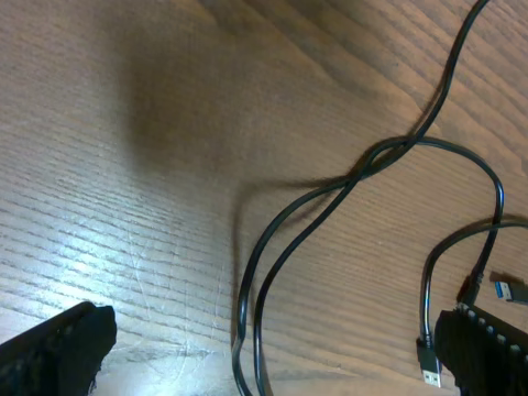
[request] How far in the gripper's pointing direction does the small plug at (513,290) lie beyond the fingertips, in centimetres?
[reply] About 15.1 cm, forward only.
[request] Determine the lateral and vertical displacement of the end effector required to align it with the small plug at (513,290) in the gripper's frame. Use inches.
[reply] The gripper should go 7.4 in right and 4.7 in down.
